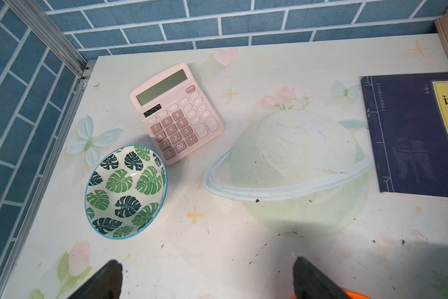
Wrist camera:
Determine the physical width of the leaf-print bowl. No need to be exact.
Approx. 11 cm.
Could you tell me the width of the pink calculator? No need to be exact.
Approx. 12 cm.
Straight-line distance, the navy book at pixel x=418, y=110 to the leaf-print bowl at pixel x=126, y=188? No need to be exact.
Approx. 46 cm.
